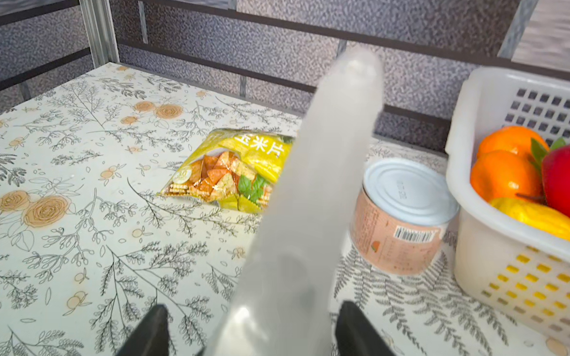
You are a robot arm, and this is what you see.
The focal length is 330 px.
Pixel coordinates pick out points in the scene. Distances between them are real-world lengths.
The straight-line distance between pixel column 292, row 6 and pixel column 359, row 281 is 0.342 m.
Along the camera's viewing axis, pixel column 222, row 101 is 0.488 m out.
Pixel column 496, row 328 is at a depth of 0.277 m.
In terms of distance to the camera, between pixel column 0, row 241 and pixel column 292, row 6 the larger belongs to pixel column 292, row 6.
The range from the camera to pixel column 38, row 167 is 0.340 m.
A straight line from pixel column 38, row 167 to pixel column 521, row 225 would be 0.436 m long.
